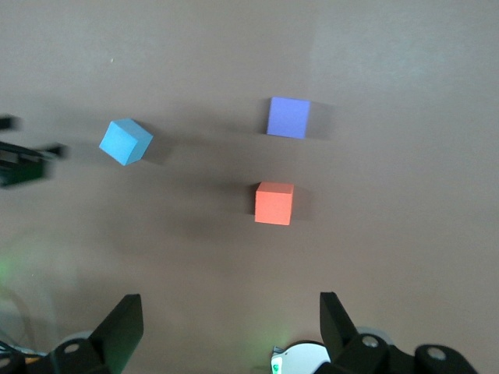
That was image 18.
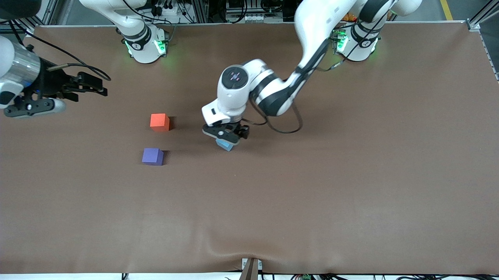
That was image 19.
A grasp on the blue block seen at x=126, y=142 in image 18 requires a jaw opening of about 8.0cm.
